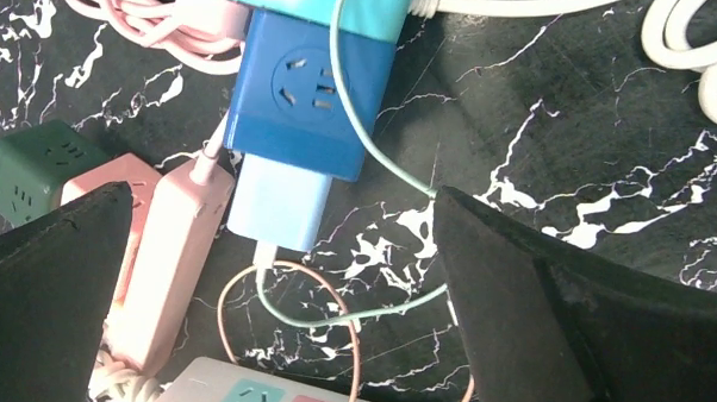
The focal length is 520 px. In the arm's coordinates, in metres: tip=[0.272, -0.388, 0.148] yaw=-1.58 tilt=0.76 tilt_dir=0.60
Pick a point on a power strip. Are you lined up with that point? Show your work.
Power strip: pixel (218, 388)
Going straight down, the gripper lands at: (362, 139)
Error right in the picture ≈ -0.102 m
Error up in the picture ≈ -0.190 m
Picture right, in the arm's axes = (cos(yaw), sin(yaw)) = (cos(-1.58), sin(-1.58)) = (-0.009, -1.000)
Picture up, in the arm's axes = (-sin(yaw), cos(yaw)) = (1.000, -0.009)
Move = error right × picture right + error up × picture up = -0.102 × (-0.009, -1.000) + (-0.190) × (1.000, -0.009) = (-0.189, 0.104) m
Goal = tip + move = (0.272, -0.388) + (-0.189, 0.104) = (0.083, -0.284) m
Length of the move = √((-0.189)² + 0.104²) = 0.216 m
Lined up (within 0.02 m)? 0.216 ≥ 0.02, so no
